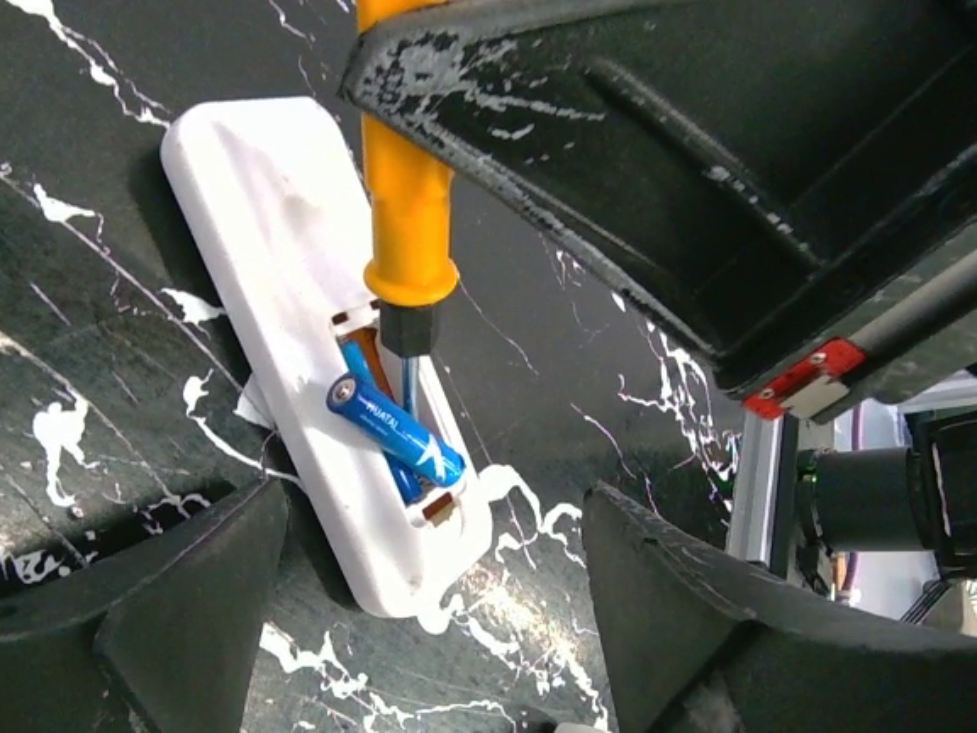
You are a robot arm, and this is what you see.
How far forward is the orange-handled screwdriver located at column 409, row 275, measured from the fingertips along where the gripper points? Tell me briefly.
Something like 2.3 centimetres.

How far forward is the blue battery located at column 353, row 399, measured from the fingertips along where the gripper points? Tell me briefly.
Something like 2.2 centimetres.

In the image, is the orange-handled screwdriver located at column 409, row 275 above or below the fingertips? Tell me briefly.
The orange-handled screwdriver located at column 409, row 275 appears above the fingertips in the image.

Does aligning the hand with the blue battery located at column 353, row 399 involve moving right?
no

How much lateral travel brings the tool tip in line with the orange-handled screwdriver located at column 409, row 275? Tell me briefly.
Estimate: 0.4 centimetres left.

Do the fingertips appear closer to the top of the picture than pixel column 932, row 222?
No.

